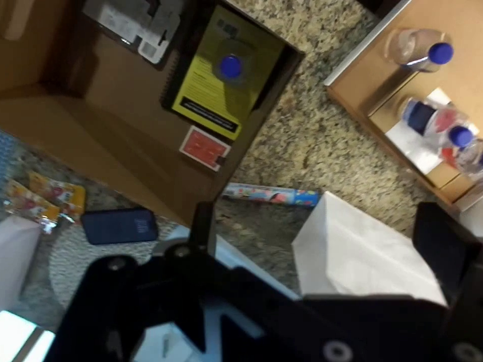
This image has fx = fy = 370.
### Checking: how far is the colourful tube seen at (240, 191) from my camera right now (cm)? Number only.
79.9

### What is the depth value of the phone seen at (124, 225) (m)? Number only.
0.736

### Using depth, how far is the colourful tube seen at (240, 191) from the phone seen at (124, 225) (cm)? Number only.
24.8

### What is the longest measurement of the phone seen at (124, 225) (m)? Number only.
0.150

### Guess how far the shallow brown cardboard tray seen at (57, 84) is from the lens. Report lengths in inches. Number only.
29.1

